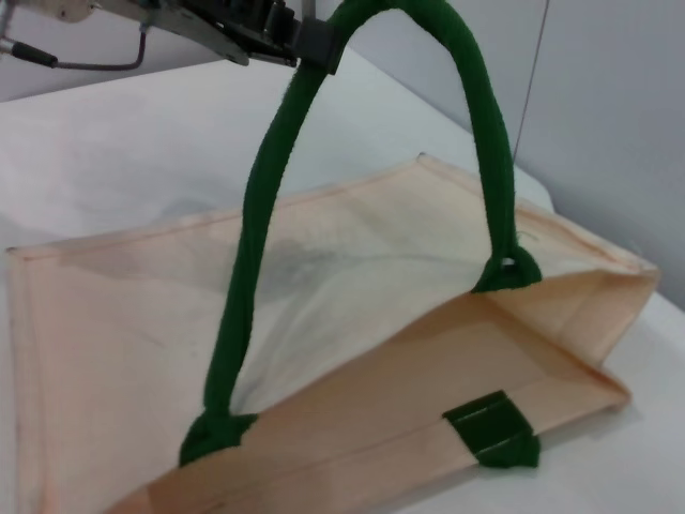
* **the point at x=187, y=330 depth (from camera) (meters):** 0.409
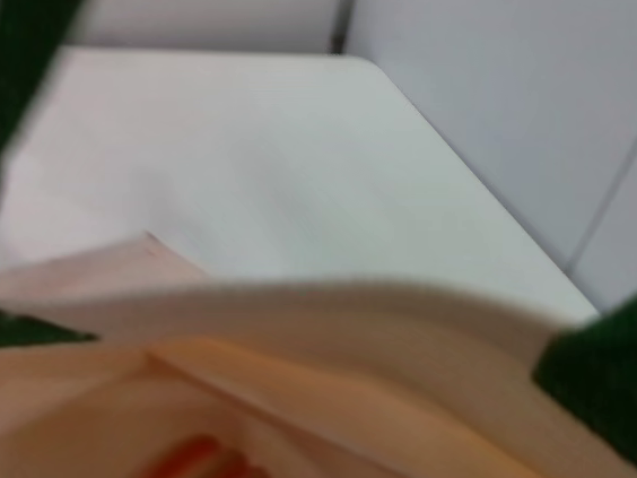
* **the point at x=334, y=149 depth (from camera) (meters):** 0.526
